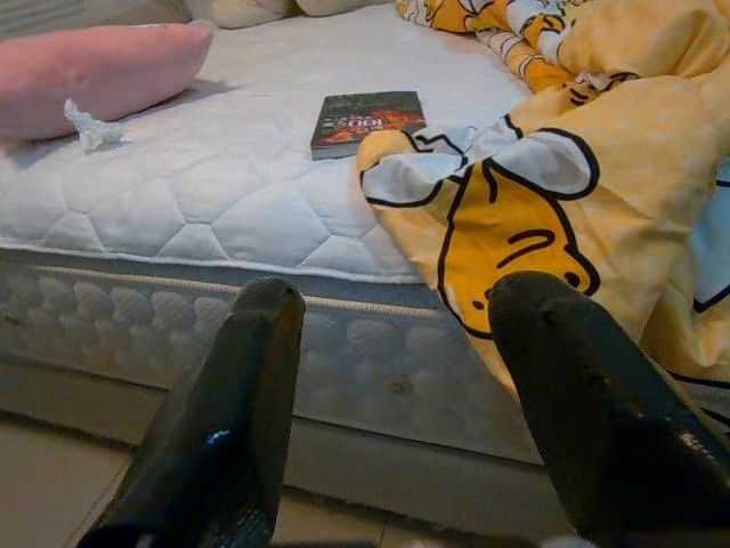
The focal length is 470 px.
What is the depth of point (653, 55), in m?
0.40
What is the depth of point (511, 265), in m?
0.37
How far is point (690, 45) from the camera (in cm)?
39.3
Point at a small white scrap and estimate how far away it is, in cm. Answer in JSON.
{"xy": [95, 131], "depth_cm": 71.5}
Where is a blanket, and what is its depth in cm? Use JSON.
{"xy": [589, 187], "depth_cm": 34.2}
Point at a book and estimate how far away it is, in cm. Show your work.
Location: (348, 117)
Edge pixels: (315, 128), (423, 119)
Apparent size = sqrt((423 - 315)^2 + (128 - 119)^2) = 108 px
Actual size ≈ 13.9 cm
Distance from the camera = focal length * actual size / apparent size = 470 * 13.9 / 108 = 60.5 cm
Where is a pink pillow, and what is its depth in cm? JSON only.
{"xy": [118, 71], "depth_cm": 75.2}
